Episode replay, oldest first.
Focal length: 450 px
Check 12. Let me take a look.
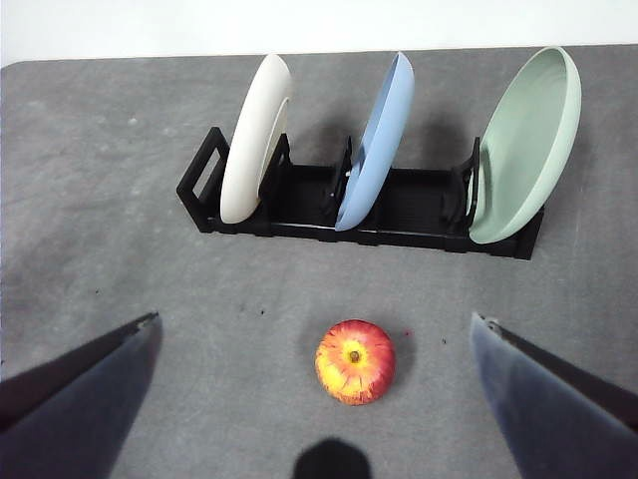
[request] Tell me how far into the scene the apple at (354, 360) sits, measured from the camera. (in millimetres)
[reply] I'd estimate 384 millimeters.
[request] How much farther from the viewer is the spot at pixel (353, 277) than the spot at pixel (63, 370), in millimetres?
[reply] Roughly 415 millimeters farther from the camera.
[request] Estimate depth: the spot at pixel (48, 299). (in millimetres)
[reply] Its depth is about 552 millimeters.
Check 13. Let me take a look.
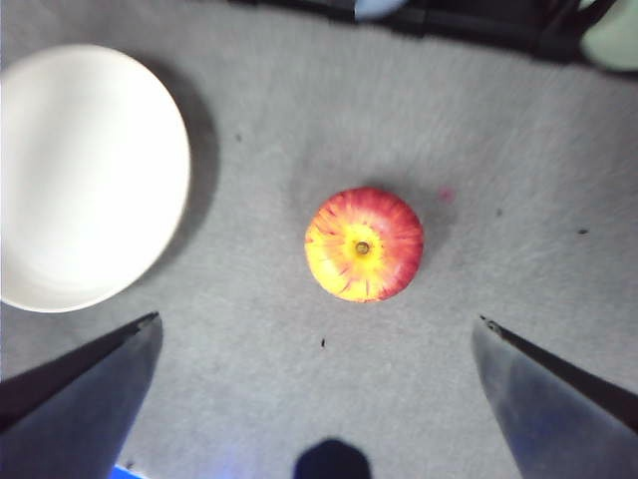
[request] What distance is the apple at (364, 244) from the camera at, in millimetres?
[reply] Roughly 254 millimeters.
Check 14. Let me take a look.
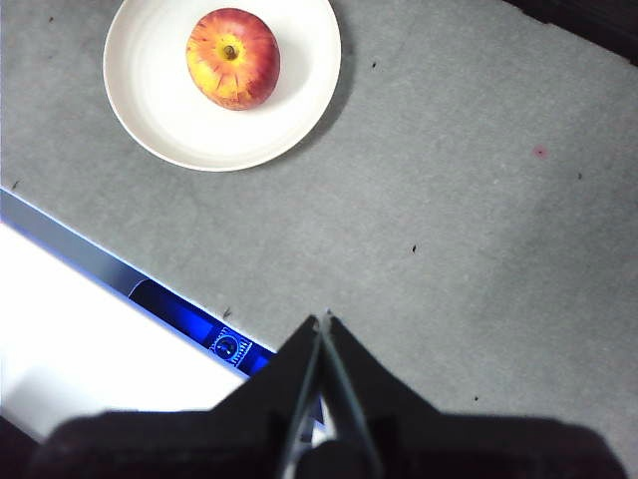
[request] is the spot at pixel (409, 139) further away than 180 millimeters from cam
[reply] yep
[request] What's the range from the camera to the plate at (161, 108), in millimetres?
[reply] Roughly 392 millimeters.
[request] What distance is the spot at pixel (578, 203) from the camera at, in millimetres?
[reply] 366 millimeters, roughly.
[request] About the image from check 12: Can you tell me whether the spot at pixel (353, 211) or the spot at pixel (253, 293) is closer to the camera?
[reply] The spot at pixel (353, 211), I think.
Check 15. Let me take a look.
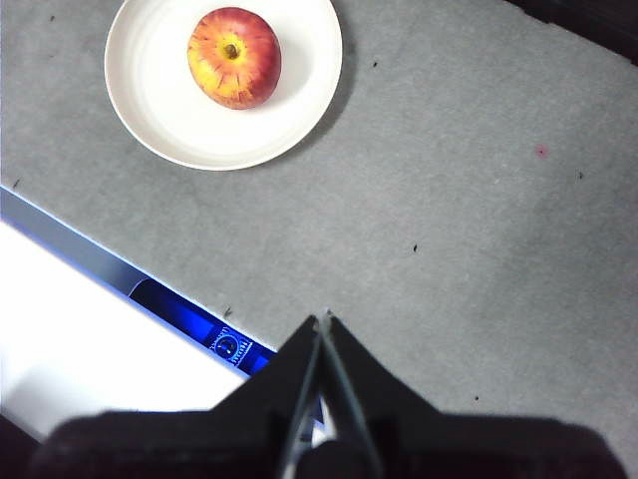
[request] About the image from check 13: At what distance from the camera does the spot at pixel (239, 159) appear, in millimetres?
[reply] 337 millimeters.
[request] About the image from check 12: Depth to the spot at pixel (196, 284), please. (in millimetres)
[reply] Looks like 531 millimeters.
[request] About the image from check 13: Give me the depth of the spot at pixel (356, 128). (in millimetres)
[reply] Its depth is about 325 millimeters.
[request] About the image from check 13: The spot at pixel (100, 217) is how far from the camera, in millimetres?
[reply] It's about 346 millimeters away.
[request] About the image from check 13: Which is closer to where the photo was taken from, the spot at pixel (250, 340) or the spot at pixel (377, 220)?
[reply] The spot at pixel (377, 220) is the nearer one.
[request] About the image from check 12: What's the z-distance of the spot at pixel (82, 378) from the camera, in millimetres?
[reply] The camera is 90 millimeters from the spot at pixel (82, 378).
